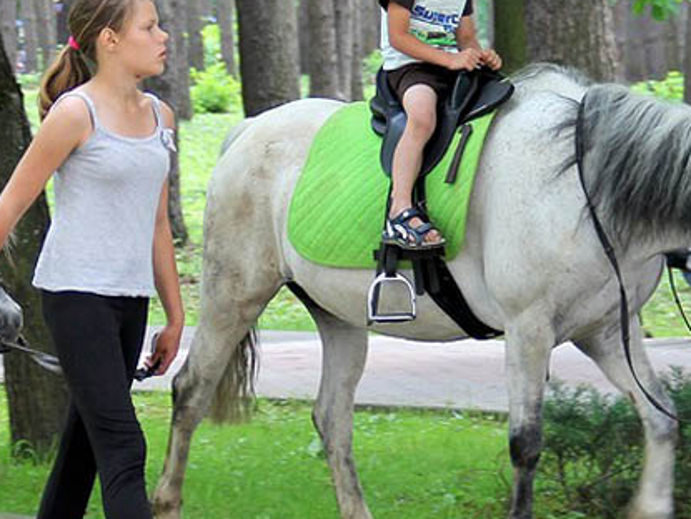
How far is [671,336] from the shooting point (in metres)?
17.7

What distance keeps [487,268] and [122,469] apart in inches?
87.1

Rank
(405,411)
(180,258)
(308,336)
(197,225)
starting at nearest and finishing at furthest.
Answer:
(405,411) < (308,336) < (180,258) < (197,225)

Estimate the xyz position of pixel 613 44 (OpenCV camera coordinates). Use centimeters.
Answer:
(190, -153, 1414)

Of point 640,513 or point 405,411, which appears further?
point 405,411

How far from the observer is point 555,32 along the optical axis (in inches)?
551

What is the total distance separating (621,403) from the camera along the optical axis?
9164 mm

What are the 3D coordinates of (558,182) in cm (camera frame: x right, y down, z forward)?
(85, -31, 794)

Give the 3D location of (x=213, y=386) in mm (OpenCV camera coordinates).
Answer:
(-601, 582, 9093)

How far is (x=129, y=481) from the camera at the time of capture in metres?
6.37

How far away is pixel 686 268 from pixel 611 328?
1.15 meters

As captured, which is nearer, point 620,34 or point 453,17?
point 453,17

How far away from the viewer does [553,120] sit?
26.6ft

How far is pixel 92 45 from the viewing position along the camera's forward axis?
21.3 feet

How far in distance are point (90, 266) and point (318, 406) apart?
2.70 metres

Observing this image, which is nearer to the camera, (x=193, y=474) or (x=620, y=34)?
(x=193, y=474)

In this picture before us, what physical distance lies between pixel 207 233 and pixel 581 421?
1938mm

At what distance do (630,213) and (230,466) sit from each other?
442cm

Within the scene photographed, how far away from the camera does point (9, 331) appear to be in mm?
7009

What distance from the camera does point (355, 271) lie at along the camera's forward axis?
844cm

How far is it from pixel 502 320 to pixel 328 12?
22204 millimetres

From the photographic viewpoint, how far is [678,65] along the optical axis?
52310 mm

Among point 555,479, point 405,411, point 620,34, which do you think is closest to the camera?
point 555,479
